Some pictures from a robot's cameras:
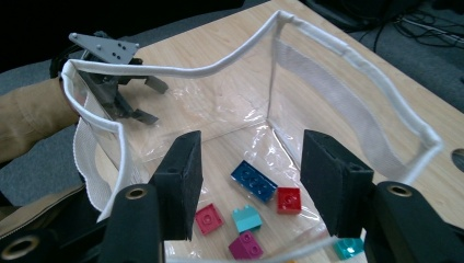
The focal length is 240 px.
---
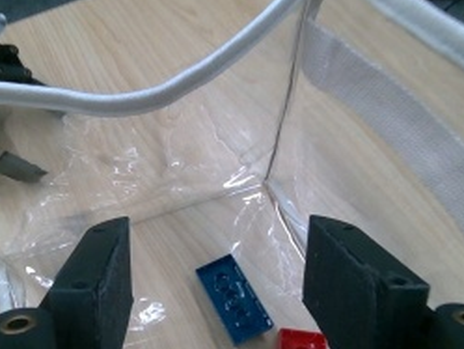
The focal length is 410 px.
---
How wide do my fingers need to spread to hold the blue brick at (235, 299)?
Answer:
3.2 cm
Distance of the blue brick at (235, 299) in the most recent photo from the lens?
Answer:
29.7 cm
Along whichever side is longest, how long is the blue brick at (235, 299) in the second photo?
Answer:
6.3 cm
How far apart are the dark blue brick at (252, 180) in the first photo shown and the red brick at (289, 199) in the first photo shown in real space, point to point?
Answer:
5.8 cm
